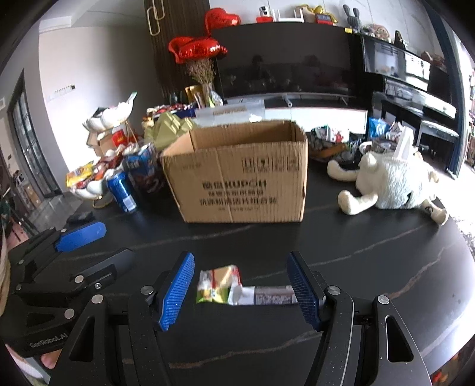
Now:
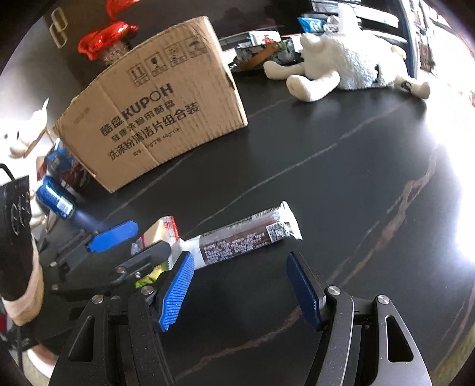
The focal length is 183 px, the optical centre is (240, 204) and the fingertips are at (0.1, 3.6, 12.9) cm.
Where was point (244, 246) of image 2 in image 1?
[278, 301]
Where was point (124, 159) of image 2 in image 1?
[210, 209]
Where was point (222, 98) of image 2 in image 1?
[294, 201]
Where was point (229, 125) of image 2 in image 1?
[290, 218]
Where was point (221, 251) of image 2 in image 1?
[265, 299]
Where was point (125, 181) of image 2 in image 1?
[200, 220]
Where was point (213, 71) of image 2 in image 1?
[296, 184]
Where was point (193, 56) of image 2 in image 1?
[288, 170]
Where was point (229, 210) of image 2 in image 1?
[274, 277]
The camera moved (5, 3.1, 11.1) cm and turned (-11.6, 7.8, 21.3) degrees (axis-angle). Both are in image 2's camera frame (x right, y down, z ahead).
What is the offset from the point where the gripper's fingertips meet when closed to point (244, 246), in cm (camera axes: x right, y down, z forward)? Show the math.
Same point in image 1: (278, 301)
Lens distortion: too large to triangulate
Depth by eye ≈ 12.6 cm
Right of the camera = (x - centre x) × depth / focal length = (244 - 240) × 12.6 / 183 = 0.3 cm
Down from the camera = (y - centre y) × depth / focal length = (246 - 204) × 12.6 / 183 = 2.9 cm
Offset = (right, down, depth) - fingertips = (0.3, 2.9, 12.6) - (0.1, 3.6, 12.9) = (0.2, -0.7, -0.3) cm
Between the fingers? yes
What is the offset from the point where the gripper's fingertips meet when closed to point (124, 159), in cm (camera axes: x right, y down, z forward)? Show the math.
Same point in image 1: (210, 209)
Lens distortion: too large to triangulate
Depth by eye ≈ 20.3 cm
Right of the camera ≈ -15.3 cm
Down from the camera ≈ -5.9 cm
Offset = (right, down, depth) - fingertips = (-15.3, -5.9, 20.3) - (0.1, 3.6, 12.9) = (-15.4, -9.5, 7.4) cm
Between the fingers? no
